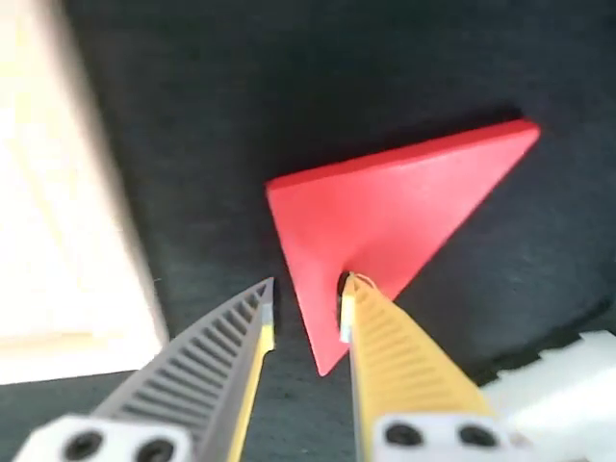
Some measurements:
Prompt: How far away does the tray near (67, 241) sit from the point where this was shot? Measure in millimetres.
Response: about 114 mm

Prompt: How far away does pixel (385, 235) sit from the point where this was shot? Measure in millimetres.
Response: about 119 mm

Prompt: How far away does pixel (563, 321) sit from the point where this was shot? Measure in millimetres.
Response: about 142 mm

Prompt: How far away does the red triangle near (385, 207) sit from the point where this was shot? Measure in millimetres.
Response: about 114 mm

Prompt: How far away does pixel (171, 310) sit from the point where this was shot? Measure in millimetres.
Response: about 131 mm

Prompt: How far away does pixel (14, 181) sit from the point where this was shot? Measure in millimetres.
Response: about 106 mm

